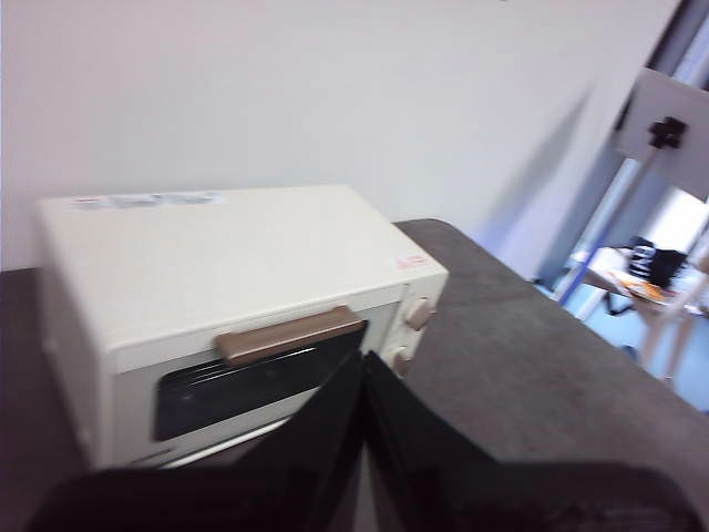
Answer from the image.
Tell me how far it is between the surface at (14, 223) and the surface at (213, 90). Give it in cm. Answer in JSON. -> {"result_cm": 30.5}
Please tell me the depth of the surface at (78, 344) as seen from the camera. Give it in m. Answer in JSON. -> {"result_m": 0.399}
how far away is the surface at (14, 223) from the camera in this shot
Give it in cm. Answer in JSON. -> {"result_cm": 64.0}
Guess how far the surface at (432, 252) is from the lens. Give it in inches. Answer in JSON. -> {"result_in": 41.0}
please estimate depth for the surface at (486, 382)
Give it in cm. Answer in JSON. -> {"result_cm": 74.8}
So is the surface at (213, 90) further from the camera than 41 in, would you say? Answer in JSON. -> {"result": false}
